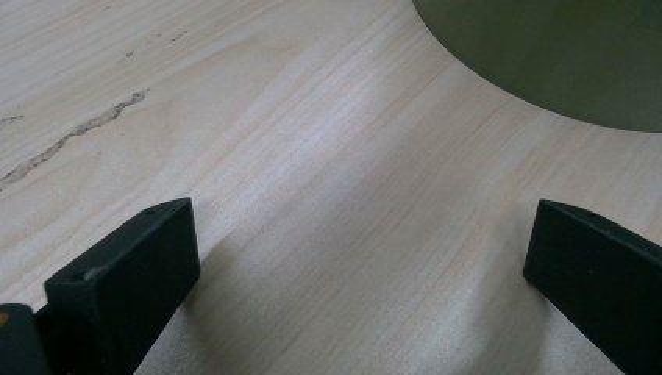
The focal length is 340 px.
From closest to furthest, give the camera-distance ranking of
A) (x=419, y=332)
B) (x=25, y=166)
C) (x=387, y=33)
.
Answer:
(x=419, y=332) < (x=25, y=166) < (x=387, y=33)

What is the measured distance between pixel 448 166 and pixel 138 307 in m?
0.095

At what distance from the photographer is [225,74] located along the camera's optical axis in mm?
131

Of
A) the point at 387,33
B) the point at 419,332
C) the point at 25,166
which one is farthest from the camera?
the point at 387,33

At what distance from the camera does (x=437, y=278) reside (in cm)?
9.7

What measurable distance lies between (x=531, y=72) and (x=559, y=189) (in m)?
0.042

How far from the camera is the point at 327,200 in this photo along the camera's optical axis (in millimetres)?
107

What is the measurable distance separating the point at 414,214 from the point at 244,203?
0.053 metres

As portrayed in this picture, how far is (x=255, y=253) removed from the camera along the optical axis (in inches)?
3.93

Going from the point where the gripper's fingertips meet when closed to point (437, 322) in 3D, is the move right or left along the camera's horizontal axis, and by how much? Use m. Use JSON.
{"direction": "right", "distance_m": 0.019}

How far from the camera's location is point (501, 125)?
12.1cm

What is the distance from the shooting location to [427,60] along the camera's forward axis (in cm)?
13.5

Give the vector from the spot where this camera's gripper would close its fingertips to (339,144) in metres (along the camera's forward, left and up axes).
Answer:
(0.003, 0.007, 0.022)

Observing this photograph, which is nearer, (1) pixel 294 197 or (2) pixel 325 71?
(1) pixel 294 197

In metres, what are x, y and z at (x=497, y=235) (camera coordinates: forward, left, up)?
(0.102, -0.050, -0.014)

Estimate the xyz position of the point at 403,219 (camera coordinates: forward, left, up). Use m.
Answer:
(0.105, -0.022, -0.010)

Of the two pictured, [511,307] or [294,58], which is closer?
[511,307]

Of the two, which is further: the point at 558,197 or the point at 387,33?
the point at 387,33

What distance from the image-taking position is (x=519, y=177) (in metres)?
0.111

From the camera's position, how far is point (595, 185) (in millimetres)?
110

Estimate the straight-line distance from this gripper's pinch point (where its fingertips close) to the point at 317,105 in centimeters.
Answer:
4.2

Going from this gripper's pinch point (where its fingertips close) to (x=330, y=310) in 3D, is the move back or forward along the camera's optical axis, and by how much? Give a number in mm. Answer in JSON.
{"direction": "back", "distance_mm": 21}

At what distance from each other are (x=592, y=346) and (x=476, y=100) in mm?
84

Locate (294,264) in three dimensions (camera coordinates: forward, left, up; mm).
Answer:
(98, 11, -22)

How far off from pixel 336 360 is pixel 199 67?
115 millimetres

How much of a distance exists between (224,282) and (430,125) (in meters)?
0.085

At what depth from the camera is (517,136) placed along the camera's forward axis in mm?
119
